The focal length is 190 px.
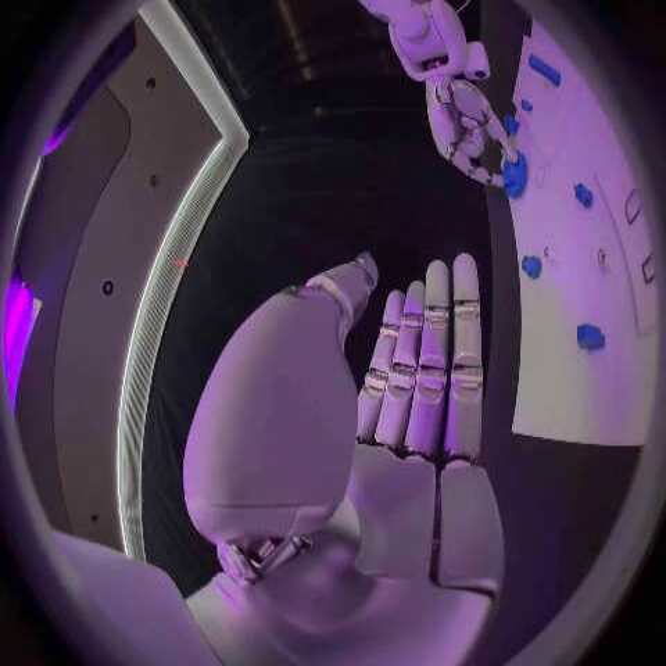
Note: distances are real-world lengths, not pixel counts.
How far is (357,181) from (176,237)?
1055 mm

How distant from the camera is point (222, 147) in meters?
1.010

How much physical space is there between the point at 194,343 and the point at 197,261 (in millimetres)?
422

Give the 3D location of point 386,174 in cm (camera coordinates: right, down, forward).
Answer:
(21.0, -54.5, 68.1)

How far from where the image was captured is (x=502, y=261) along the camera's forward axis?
27.8 centimetres

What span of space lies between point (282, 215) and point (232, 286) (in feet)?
1.136

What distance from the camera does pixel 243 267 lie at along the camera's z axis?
758 mm

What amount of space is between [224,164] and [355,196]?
1.126 meters

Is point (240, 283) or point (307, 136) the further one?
point (307, 136)

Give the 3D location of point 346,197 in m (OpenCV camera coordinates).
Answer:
(0.038, -0.457, 0.717)

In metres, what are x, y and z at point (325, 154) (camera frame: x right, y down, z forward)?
(-0.065, -0.781, 0.853)

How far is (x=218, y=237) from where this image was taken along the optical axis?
876 millimetres

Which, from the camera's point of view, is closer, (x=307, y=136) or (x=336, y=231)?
(x=336, y=231)

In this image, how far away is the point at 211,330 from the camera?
2.324ft

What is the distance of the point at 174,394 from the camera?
67.0 cm

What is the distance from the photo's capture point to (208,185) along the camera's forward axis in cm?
96.3

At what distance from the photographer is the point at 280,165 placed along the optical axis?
93.5cm

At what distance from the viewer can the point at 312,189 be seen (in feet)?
2.598

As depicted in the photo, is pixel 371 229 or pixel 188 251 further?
pixel 188 251

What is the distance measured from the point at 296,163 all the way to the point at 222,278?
0.666 metres

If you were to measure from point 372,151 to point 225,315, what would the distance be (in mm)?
918
